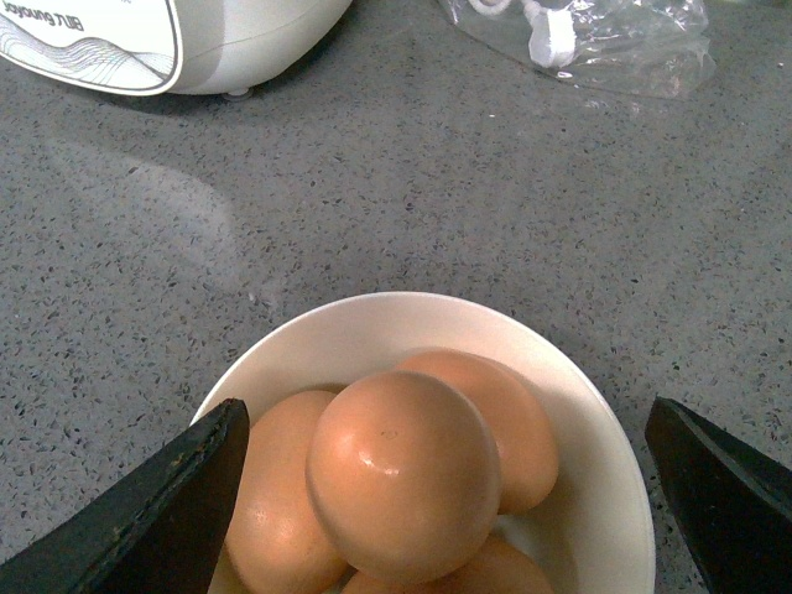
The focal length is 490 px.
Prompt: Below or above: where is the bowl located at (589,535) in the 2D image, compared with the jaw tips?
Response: Below.

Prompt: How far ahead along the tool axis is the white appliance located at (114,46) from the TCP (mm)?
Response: 186 millimeters.

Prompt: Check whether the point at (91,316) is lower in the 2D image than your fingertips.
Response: No.

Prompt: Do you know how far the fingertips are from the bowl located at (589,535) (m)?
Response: 0.062 meters.

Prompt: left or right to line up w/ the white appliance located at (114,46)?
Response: Left.

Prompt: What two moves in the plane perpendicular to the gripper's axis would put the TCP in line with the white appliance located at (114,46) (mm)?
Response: Left by 143 millimeters, then up by 59 millimeters.

